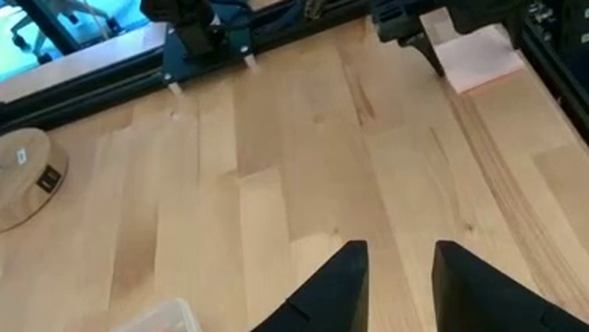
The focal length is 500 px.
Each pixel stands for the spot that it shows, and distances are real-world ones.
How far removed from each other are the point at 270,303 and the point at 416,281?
129 millimetres

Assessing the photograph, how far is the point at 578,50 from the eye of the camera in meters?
0.722

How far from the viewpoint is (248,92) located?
0.644 meters

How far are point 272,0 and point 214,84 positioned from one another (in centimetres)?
17.9

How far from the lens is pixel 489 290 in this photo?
3.00 inches

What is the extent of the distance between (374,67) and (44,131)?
18.39 inches

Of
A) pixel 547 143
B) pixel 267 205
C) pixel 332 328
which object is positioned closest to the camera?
pixel 332 328

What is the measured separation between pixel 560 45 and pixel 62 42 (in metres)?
2.089

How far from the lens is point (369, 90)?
0.571 metres

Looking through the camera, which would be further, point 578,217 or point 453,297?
point 578,217

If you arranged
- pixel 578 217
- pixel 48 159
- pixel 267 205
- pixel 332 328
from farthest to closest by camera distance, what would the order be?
pixel 48 159, pixel 267 205, pixel 578 217, pixel 332 328

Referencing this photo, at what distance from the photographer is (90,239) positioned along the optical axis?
57.3 cm

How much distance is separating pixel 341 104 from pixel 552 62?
230 mm

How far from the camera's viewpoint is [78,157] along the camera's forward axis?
26.71 inches

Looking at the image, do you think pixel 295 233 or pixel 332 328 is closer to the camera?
pixel 332 328

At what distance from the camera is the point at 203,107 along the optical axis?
65.4 cm

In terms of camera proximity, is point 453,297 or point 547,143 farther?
point 547,143

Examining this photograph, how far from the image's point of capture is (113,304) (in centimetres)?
50.2

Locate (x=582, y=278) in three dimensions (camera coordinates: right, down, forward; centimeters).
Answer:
(22.0, 8.6, 35.7)

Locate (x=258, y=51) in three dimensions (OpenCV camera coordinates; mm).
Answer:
(-46, -152, 689)

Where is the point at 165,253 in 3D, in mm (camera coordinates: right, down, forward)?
(-129, 89, 521)

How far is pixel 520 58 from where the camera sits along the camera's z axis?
51.8cm

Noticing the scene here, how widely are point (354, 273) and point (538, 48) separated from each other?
1.712 feet
